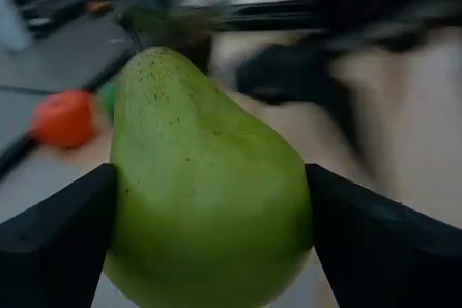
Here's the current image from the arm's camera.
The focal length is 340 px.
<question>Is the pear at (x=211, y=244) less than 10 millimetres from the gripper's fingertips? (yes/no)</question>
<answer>no</answer>
